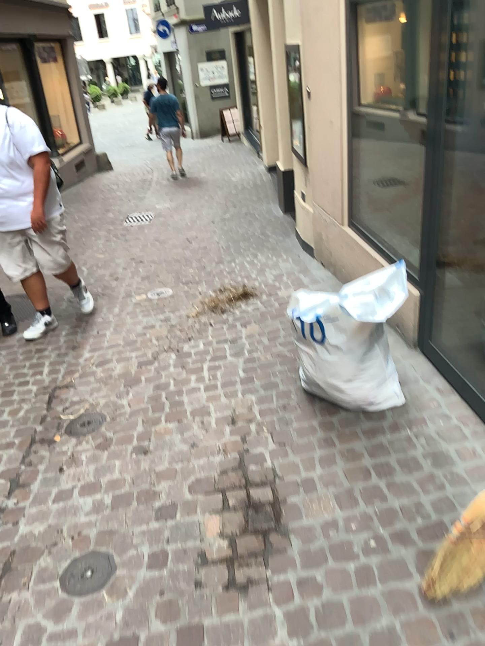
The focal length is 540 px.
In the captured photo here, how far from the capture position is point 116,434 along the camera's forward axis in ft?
8.71

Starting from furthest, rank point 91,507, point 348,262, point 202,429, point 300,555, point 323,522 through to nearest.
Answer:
point 348,262
point 202,429
point 91,507
point 323,522
point 300,555

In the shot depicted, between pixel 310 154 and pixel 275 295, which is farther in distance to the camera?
pixel 275 295

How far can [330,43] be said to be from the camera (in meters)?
3.26

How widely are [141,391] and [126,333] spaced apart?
3.03 feet

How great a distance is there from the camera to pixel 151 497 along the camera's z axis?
2195 millimetres

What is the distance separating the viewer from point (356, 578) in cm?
172

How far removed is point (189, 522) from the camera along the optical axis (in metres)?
2.04

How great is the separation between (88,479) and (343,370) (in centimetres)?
121

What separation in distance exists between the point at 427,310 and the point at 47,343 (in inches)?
102

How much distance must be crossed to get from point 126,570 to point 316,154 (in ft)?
9.54

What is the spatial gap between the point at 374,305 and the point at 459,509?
2.61 ft

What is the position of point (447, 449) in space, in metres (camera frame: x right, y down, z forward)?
(0.84, 0.54, 2.19)

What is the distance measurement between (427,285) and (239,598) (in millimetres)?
2268

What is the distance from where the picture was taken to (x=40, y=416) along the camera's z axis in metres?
2.92

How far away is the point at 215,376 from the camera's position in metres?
3.04

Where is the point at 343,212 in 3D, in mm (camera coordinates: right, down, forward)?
(716, -729, 3771)

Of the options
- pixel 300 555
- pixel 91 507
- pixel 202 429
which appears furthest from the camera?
pixel 202 429

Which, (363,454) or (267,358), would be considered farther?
(267,358)

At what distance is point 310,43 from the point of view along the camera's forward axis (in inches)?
136

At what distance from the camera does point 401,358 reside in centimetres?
280

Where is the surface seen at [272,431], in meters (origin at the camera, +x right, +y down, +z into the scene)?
(0.15, 0.53, 2.48)

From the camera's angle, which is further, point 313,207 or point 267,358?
point 313,207
